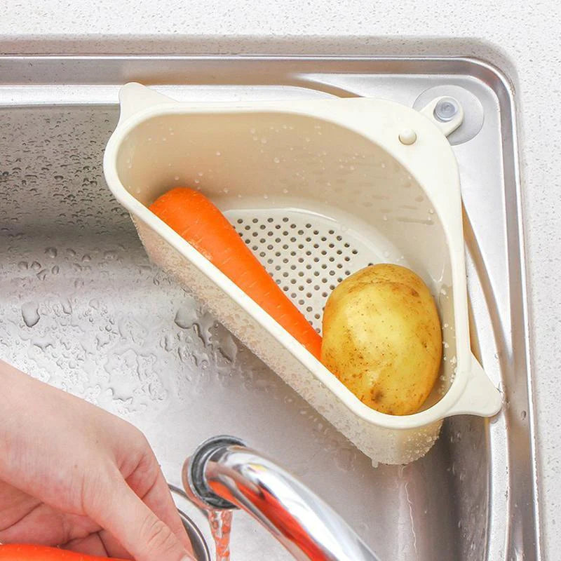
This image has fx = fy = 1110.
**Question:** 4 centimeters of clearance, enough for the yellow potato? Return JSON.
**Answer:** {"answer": false}

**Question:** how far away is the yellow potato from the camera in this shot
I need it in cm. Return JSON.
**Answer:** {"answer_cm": 60}

